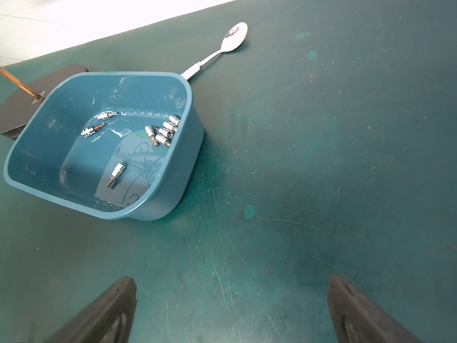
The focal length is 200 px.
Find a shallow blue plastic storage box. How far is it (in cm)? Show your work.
Location: (183, 161)
Edge pixels: (83, 212), (130, 71)
Apparent size = √((130 − 83)² + (212 − 71)²) = 149 px
Actual size ≈ 17.1 cm
Depth = focal length × actual size ÷ apparent size = 200 × 17.1 ÷ 149 = 23.0 cm
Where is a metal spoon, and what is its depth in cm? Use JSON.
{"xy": [224, 46], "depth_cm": 33.1}
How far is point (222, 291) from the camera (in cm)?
19.7
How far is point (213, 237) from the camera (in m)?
0.22
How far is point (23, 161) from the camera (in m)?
0.26
